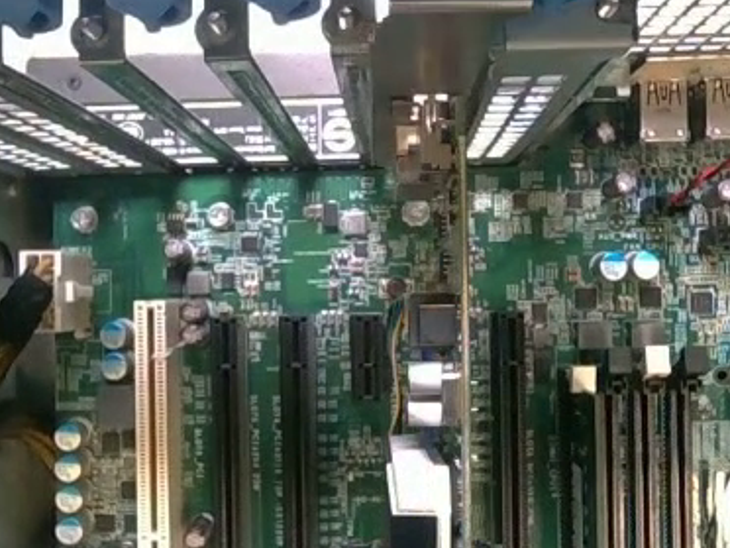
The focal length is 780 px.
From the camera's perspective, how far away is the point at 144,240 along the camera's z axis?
23.4 cm

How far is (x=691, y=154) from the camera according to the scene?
22.6 centimetres

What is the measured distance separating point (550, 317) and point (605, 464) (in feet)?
0.15

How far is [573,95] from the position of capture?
0.15m

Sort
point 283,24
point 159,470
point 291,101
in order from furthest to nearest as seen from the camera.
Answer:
point 159,470 > point 291,101 > point 283,24

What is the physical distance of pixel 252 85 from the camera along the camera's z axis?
0.14 meters

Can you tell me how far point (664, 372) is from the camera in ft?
0.68

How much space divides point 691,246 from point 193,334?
0.15m

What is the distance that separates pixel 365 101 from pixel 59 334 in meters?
0.13

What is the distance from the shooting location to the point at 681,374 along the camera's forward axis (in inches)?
8.28

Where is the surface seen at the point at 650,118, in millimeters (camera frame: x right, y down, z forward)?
(78, -43, 213)

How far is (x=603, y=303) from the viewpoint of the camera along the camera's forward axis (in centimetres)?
22.7

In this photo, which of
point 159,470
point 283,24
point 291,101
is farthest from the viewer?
point 159,470

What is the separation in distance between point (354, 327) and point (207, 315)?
45 mm

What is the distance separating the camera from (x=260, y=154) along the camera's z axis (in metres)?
0.21

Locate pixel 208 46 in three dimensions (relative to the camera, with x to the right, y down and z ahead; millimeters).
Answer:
(-25, -37, 124)

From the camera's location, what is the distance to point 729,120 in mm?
211

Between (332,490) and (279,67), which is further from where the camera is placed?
(332,490)

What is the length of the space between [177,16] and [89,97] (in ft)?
0.14

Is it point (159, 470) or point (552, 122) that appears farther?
point (159, 470)

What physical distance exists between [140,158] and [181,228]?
29 mm

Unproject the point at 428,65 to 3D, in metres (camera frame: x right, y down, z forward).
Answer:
(0.011, -0.037, 0.137)

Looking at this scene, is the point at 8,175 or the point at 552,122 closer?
the point at 552,122
